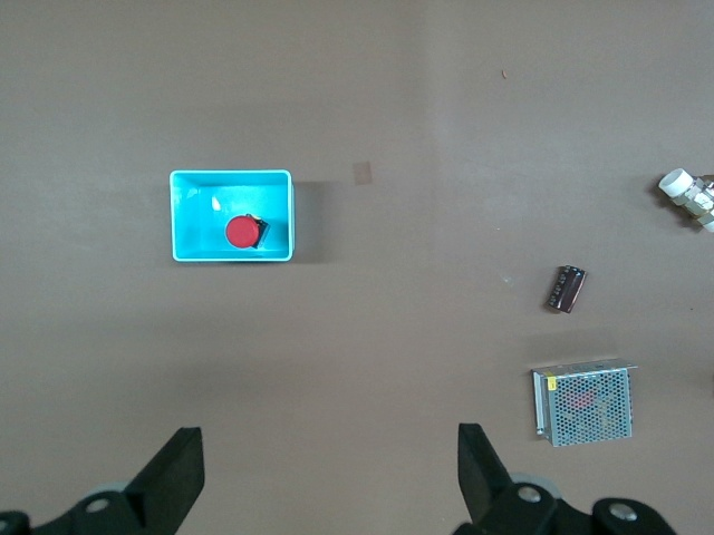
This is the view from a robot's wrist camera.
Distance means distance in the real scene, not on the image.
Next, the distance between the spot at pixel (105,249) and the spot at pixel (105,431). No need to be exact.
Approx. 26 centimetres
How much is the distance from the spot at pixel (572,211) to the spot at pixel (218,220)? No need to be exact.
Approx. 49 centimetres
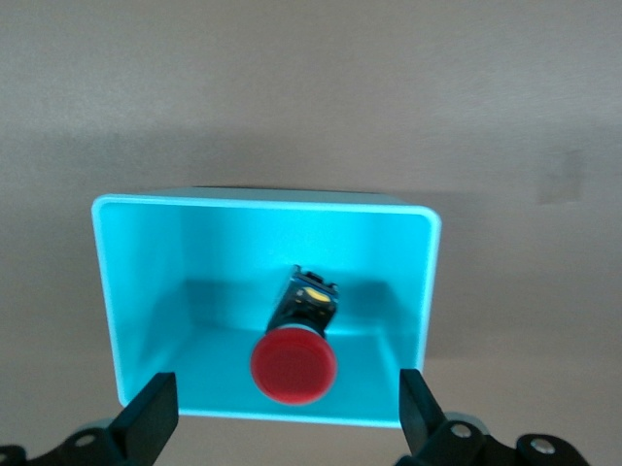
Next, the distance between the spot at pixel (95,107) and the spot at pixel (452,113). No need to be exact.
Approx. 20 centimetres
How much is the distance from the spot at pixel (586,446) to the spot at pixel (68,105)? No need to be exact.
Approx. 40 centimetres
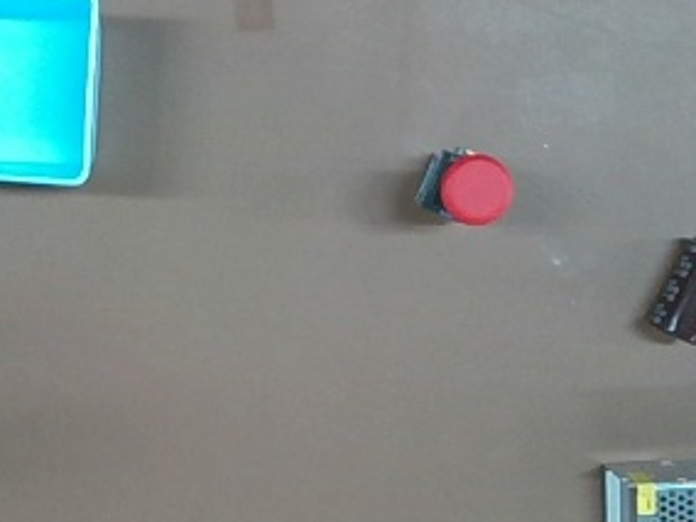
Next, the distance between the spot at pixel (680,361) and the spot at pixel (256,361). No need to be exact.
Approx. 27 centimetres
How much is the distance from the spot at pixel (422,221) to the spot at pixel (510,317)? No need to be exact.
Approx. 8 centimetres
